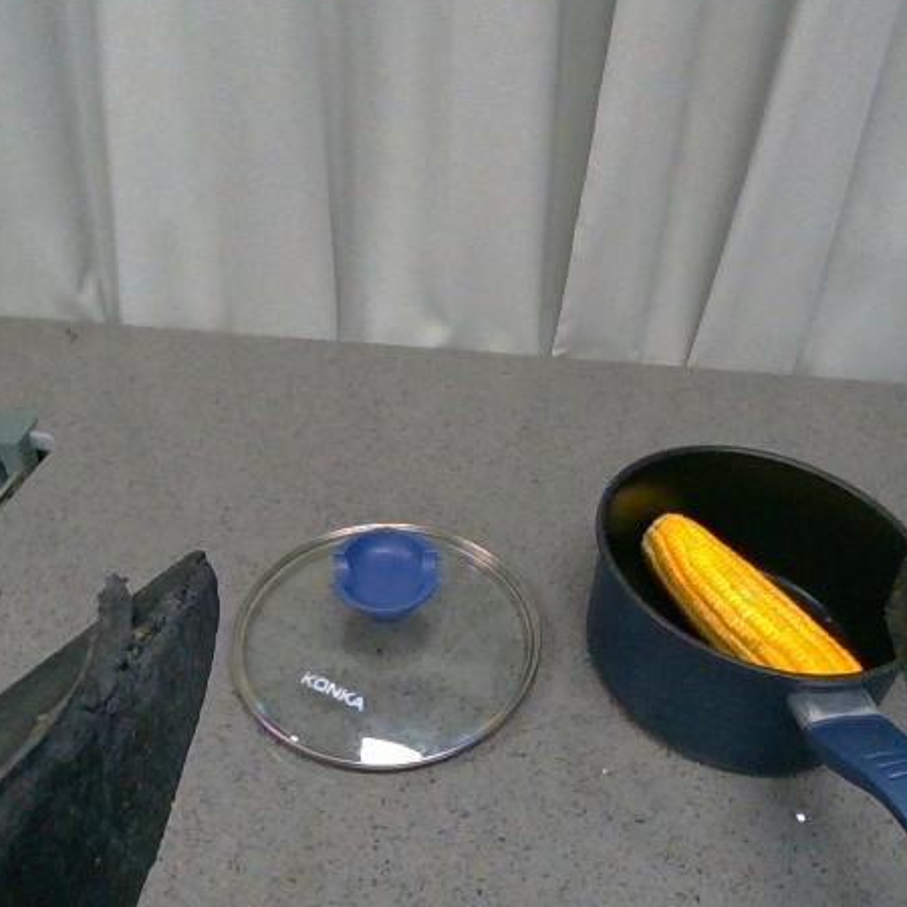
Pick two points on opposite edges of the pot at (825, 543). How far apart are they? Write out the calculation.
Physical span ≈ 15.3 cm
Edge pixels: (750, 773), (891, 516)
Span in pixels = √((891 − 750)² + (773 − 516)²) = 293 px
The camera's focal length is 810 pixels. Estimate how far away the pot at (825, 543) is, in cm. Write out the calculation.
Depth = focal length × physical span ÷ span in pixels = 810 × 15.3 ÷ 293 = 42.3 cm
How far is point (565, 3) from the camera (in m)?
0.586
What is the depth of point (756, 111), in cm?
61.2
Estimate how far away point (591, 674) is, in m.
0.439
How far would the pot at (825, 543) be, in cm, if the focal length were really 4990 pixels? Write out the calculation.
Depth = focal length × physical span ÷ span in pixels = 4990 × 15.3 ÷ 293 = 260.6 cm
